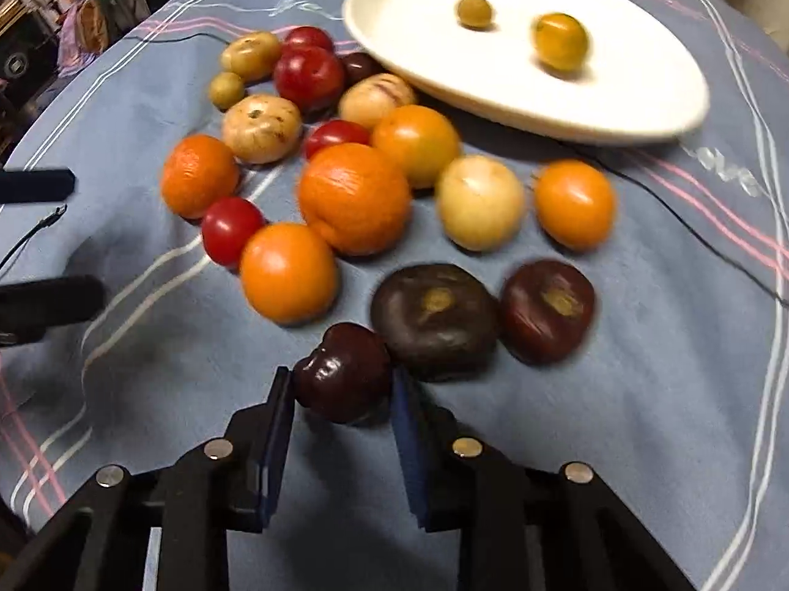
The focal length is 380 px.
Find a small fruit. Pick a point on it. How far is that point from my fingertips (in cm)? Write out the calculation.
Where the fingertips would meet: at (347, 385), depth ≈ 12.9 cm
Small fruit: at (289, 273), depth ≈ 13.1 cm
Ahead = object depth − fingertip depth = 13.1 − 12.9 = 0.2 cm
Right of the fingertips ≈ -2.0 cm
Down from the fingertips ≈ -4.0 cm
Straight-line distance = √(ahead² + right² + down²) = √(0.2² + (-2.0)² + (-4.0)²) = 4.5 cm
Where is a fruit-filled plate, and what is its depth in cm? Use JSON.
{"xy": [636, 85], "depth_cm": 16.4}
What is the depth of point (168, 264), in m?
0.177
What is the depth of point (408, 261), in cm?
15.6
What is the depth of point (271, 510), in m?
0.072
